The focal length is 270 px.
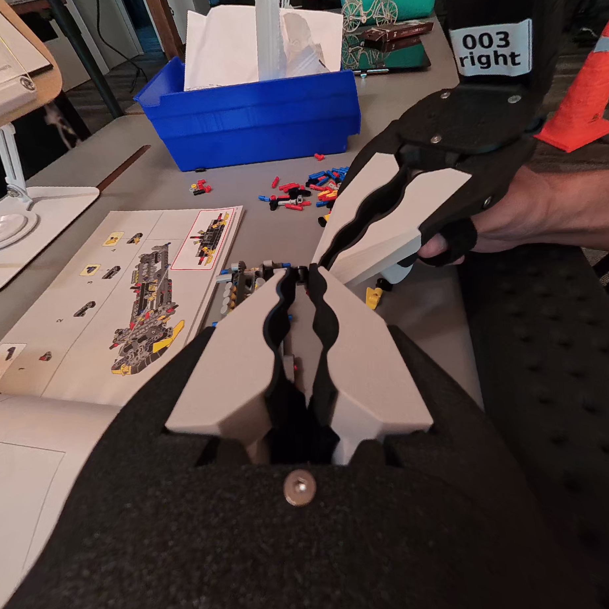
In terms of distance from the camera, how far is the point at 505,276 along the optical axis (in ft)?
0.722

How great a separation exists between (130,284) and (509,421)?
34.5cm

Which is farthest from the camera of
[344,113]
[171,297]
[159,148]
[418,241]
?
[159,148]

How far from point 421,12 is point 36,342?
54.22 inches

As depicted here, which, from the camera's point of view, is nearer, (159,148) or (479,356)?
(479,356)

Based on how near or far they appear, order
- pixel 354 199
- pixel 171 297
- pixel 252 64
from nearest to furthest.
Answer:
1. pixel 354 199
2. pixel 171 297
3. pixel 252 64

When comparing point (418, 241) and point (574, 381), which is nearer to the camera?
point (418, 241)

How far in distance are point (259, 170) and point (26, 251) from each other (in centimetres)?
32.1

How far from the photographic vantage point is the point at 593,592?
0.116 m

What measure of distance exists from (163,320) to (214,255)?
0.295 ft

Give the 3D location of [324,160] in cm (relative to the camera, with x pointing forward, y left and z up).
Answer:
(40.2, -3.0, 21.8)

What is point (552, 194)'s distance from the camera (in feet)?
0.556

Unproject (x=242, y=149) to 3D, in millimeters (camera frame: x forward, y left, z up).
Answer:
(398, 92, 233)

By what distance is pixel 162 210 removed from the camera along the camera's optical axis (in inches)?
14.17

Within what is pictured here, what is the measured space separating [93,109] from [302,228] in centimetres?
402.3

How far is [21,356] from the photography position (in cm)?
23.8

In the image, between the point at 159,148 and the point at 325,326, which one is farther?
the point at 159,148

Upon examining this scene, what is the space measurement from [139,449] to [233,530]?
2.9 cm

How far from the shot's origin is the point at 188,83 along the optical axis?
43.7cm

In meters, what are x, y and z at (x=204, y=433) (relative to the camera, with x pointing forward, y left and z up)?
(0.063, 0.024, -0.031)

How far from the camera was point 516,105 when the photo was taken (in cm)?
14.2

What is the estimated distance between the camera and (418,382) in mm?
75

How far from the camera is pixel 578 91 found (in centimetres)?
143.4
